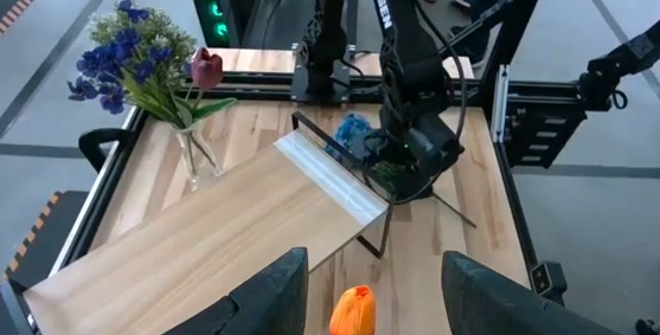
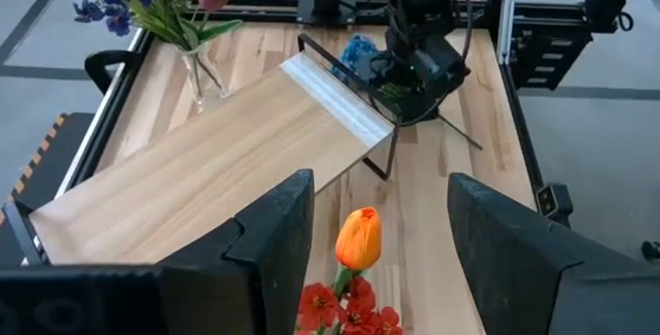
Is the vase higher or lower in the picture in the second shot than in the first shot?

higher

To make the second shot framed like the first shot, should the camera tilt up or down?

up

